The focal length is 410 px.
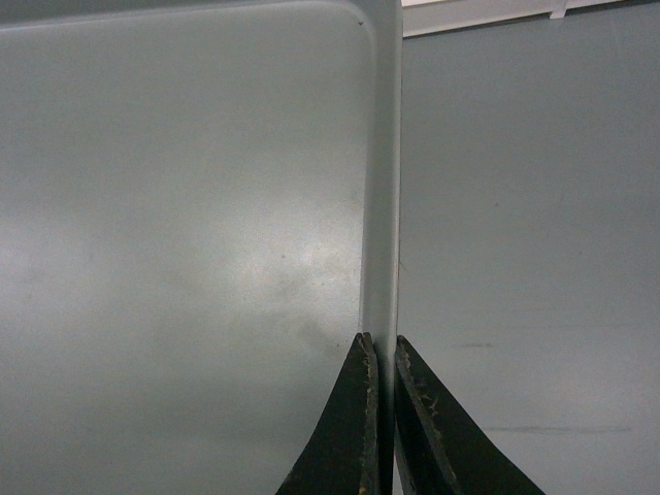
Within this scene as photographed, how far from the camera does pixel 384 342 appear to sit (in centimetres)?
9.5

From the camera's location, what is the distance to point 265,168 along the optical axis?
126mm

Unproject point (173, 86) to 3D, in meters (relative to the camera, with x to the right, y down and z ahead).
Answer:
(-0.057, -0.058, 0.141)

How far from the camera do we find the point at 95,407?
0.372ft

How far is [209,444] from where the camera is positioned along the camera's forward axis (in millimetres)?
107

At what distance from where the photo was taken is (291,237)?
0.118 meters

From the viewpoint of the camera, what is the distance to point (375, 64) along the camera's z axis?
13.2 cm

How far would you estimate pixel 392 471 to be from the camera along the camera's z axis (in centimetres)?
8.7

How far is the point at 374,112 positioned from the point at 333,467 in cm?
10.1

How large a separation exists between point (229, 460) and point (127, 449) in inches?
1.13

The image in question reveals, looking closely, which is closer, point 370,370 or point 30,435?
point 370,370

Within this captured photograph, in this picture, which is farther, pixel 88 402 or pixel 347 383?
pixel 88 402

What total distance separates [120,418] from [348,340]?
2.58 inches

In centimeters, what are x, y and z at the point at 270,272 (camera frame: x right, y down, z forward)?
(-1.9, 0.5, 11.6)

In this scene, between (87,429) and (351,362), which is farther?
(87,429)

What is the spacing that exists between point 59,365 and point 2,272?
3.8 centimetres

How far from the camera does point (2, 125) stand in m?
0.147

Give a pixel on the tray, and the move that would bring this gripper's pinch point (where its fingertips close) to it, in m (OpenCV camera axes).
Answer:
(186,236), offset (-0.054, -0.029, 0.022)
